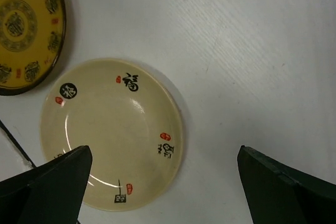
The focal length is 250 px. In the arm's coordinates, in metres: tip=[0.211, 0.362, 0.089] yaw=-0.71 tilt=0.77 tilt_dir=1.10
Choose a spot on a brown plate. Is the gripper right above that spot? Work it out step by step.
Brown plate: pixel (12, 24)
Spot straight below the gripper: (185, 129)
Gap right in the image ≈ -0.188 m
Gap up in the image ≈ 0.109 m
Image right, in the arm's axes = (cos(yaw), sin(yaw)) = (cos(-0.71), sin(-0.71)) = (0.758, -0.652)
Image up, in the arm's axes = (-sin(yaw), cos(yaw)) = (0.652, 0.758)
Move = gap right × image right + gap up × image up = -0.188 × (0.758, -0.652) + 0.109 × (0.652, 0.758) = (-0.071, 0.205) m
New position = tip + move = (0.211, 0.362) + (-0.071, 0.205) = (0.140, 0.567) m
Distance to move = √((-0.071)² + 0.205²) = 0.217 m
Lined up (within 0.02 m)? 0.217 ≥ 0.02, so no
